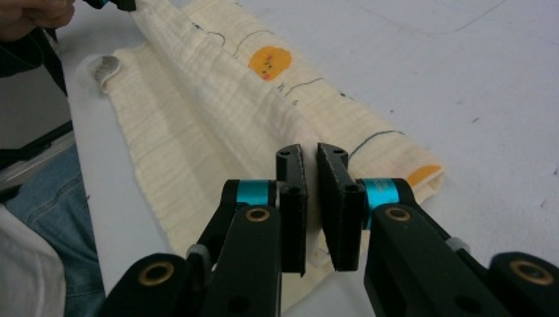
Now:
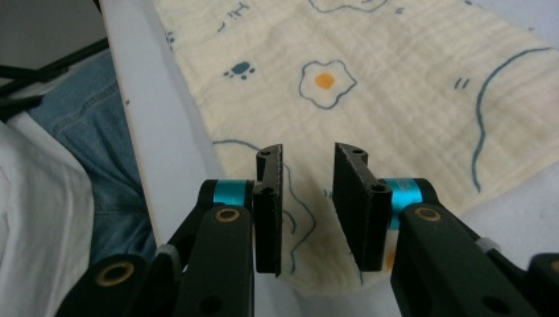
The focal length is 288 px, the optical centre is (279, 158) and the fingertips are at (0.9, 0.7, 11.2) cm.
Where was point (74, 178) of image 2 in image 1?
[46, 265]
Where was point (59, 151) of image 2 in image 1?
[34, 239]
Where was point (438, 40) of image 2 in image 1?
[320, 125]
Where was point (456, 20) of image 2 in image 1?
[333, 109]
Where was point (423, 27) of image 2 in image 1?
[311, 115]
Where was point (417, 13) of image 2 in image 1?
[307, 104]
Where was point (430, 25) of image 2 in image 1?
[315, 114]
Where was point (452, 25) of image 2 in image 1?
[330, 113]
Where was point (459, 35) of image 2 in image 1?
[335, 120]
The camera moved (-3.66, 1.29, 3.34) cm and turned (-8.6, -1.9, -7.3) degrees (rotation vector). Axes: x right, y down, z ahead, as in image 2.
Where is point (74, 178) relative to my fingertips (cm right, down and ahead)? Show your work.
Same point in image 1: (46, 265)
Lens distortion: small, but the shift is too small to rely on once the turn is undone
Estimated depth ≈ 24.8 cm
Right of the camera ≈ -17.8 cm
Down from the camera ≈ 1.8 cm
From the fingertips = (right, down, depth) − fingertips = (-17.8, 1.8, 24.8) − (0.9, 0.7, 11.2) = (-18.7, 1.1, 13.6) cm
Between the fingers? no
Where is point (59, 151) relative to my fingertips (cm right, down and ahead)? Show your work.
Same point in image 1: (34, 239)
Lens distortion: small, but the shift is too small to rely on once the turn is undone
Estimated depth ≈ 27.0 cm
Right of the camera ≈ -20.8 cm
Down from the camera ≈ -0.7 cm
From the fingertips = (right, down, depth) − fingertips = (-20.8, -0.7, 27.0) − (0.9, 0.7, 11.2) = (-21.7, -1.4, 15.8) cm
Between the fingers? no
